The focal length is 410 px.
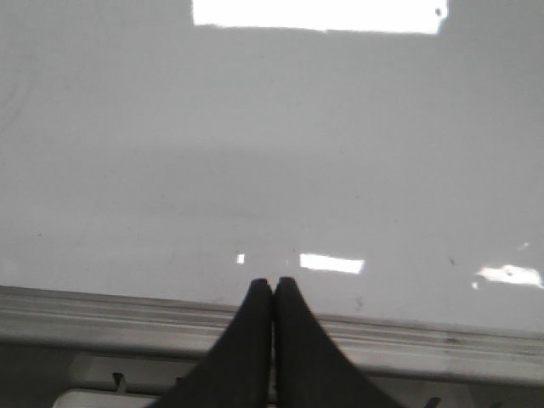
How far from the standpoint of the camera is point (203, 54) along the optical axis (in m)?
0.17

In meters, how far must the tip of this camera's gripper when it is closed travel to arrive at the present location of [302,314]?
0.03

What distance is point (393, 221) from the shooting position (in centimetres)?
16.7

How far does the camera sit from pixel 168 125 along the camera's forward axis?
0.17 metres

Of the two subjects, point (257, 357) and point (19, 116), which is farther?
point (19, 116)

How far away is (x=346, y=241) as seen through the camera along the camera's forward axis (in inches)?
6.54

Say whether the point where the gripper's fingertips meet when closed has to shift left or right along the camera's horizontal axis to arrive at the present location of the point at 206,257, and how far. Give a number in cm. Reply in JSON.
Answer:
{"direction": "left", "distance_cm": 2.8}

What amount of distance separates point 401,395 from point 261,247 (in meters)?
0.08

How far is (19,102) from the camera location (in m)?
0.17

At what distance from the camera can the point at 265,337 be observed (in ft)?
0.27

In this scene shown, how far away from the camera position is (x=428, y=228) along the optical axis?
0.548 ft

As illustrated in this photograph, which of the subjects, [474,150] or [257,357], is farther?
[474,150]

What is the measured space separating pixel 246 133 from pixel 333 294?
0.07 meters

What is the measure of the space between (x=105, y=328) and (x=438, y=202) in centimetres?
13.9

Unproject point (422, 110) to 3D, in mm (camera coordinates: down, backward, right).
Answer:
(-34, -171, 60)

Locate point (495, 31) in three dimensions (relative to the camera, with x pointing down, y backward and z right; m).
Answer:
(-0.068, -0.174, 0.091)

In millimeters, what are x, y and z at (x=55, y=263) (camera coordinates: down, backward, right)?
(27, -164, -86)

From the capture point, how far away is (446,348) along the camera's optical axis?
16.2 centimetres

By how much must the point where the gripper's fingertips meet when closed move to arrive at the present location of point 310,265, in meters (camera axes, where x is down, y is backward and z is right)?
(-0.004, -0.048, 0.013)

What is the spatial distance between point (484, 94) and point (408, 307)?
0.301 ft

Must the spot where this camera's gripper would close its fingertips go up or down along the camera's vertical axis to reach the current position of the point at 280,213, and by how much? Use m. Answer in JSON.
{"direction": "up", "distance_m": 0.024}

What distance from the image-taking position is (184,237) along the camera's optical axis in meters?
0.17

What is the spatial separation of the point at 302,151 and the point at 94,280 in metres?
0.10

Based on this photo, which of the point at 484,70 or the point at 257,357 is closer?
the point at 257,357

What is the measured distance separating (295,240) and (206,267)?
1.44 inches
